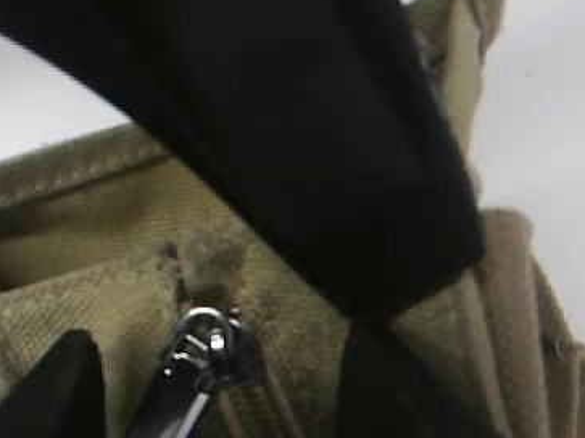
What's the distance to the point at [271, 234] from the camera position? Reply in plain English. The distance between the lens and the point at [271, 234] is 9.3 centimetres.
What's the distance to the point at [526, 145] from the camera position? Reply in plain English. The distance between the lens and the point at [526, 145] is 31.8 centimetres.
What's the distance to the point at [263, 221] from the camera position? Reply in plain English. The distance between the lens and the point at [263, 221] is 9.2 centimetres.
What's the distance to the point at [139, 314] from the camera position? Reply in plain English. The distance between the lens and the point at [139, 314] is 11.5 centimetres.
